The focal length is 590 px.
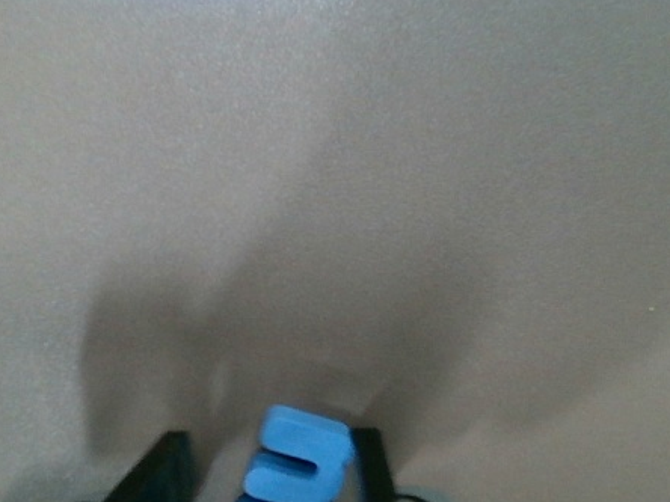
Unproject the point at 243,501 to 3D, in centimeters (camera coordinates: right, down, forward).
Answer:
(-2.3, 6.3, 14.7)

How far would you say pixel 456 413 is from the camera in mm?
159

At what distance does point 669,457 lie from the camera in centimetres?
16.8

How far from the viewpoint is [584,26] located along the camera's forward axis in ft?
0.468

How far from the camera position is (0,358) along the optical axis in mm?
143

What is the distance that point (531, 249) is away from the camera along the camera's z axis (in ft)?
0.499

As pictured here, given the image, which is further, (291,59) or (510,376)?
(510,376)

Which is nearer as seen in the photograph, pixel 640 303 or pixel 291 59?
pixel 291 59

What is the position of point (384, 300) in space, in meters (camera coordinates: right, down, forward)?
(0.012, 0.013, 0.151)

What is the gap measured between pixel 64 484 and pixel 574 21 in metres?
0.175

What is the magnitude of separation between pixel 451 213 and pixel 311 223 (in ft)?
0.116

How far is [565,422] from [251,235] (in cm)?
9.9

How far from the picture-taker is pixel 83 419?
5.84 inches

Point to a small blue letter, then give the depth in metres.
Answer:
[288,499], 0.143 metres

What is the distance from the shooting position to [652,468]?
16.8 centimetres

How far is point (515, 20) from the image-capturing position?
0.461 ft

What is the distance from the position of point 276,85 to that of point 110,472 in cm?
10.9
